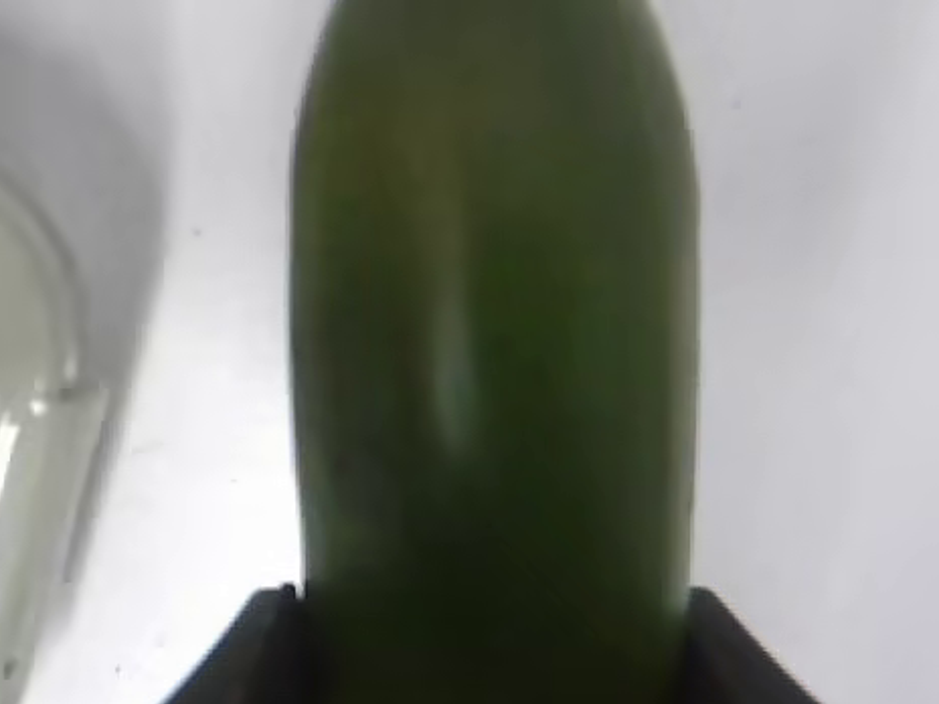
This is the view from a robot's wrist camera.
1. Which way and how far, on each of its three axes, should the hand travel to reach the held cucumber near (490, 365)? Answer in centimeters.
right by 0.0 cm, up by 4.5 cm and back by 2.0 cm
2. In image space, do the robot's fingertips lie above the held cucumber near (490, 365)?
no
